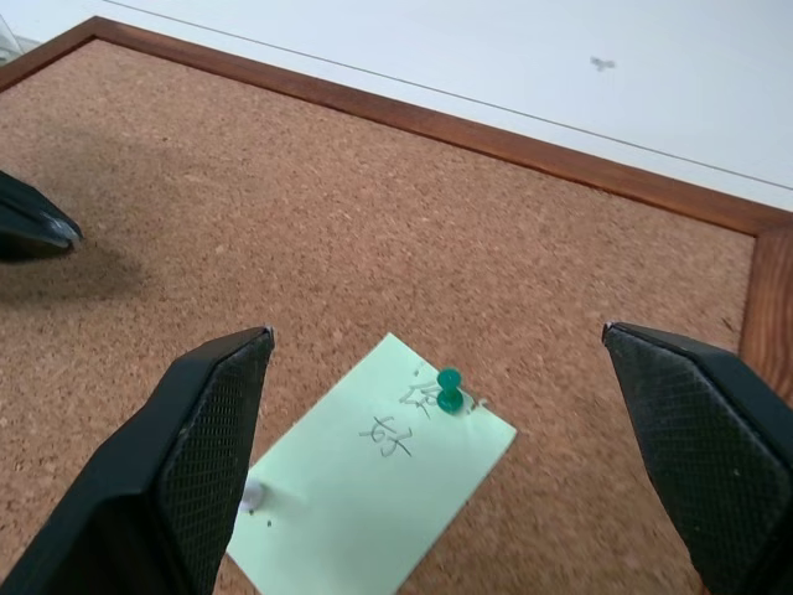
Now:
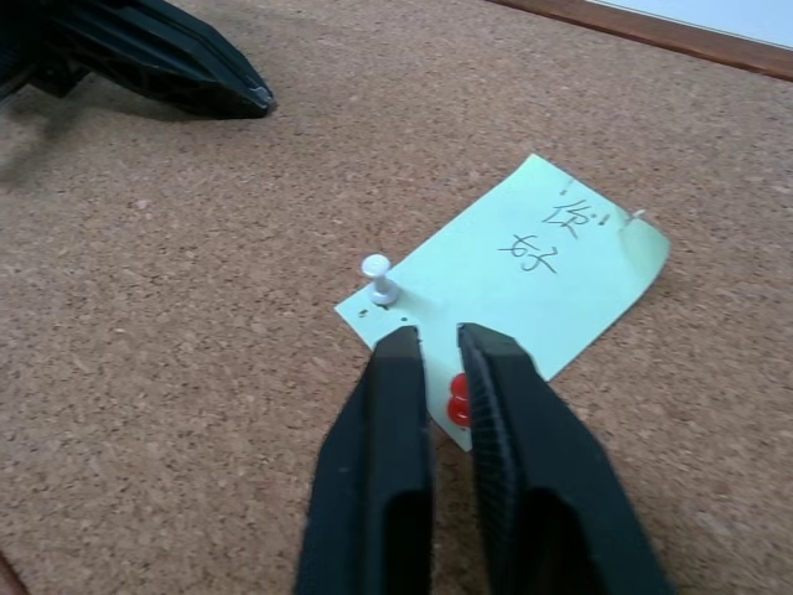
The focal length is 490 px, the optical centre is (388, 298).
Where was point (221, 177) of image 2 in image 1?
[82, 363]
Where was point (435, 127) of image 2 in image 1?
[300, 279]
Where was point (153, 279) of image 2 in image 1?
[9, 504]
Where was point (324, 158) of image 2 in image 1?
[189, 328]
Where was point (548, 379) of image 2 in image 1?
[404, 579]
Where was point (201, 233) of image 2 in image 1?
[62, 438]
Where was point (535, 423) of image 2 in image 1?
on the gripper
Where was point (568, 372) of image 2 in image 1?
[424, 565]
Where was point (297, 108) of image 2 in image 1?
[163, 265]
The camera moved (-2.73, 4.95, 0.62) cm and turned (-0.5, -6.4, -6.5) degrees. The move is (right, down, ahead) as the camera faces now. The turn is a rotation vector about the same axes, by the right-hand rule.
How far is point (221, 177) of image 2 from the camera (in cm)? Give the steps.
In image 1: (82, 363)
Lens distortion: small
Corrected for the turn = (82, 363) rotated by (0.5, 6.4, 6.5) degrees = (149, 325)
Disparity in y = 325 - 177 = 148 px
Pixels from centre = 325 - 298 = 27 px
Depth = (focal length * move down - pixels from centre * move ahead) / disparity = (490 * 4.95 - 27 * 0.62) / 148 = (2425.5 - 16.74) / 148 = 2408.76 / 148 = 16.3 cm
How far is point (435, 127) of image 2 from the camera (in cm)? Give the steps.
In image 1: (300, 279)
Lens distortion: small
Corrected for the turn = (300, 279) rotated by (0.5, 6.4, 6.5) degrees = (358, 268)
Disparity in y = 268 - 127 = 141 px
Pixels from centre = 268 - 298 = -30 px
Depth = (focal length * move down - pixels from centre * move ahead) / disparity = (490 * 4.95 - (-30) * 0.62) / 141 = (2425.5 - (-18.6)) / 141 = 2444.1 / 141 = 17.3 cm
